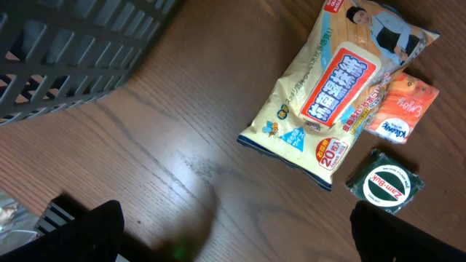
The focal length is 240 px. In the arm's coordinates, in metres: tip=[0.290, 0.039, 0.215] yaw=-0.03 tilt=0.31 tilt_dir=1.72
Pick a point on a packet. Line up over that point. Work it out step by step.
Packet: pixel (362, 44)
Where the gripper would land: (242, 135)
Error right in the picture ≈ 0.122 m
Error up in the picture ≈ 0.102 m
Picture right, in the arm's axes = (cos(yaw), sin(yaw)) = (cos(-0.03), sin(-0.03)) = (1.000, -0.030)
Picture up, in the arm's axes = (-sin(yaw), cos(yaw)) = (0.030, 1.000)
Move = error right · picture right + error up · picture up = 0.122 · (1.000, -0.030) + 0.102 · (0.030, 1.000) = (0.125, 0.098) m
Target = tip + move = (0.290, 0.039) + (0.125, 0.098) = (0.415, 0.137) m
Distance to move = √(0.125² + 0.098²) = 0.159 m
Already lined up (within 0.02 m)? 0.159 ≥ 0.02, so no
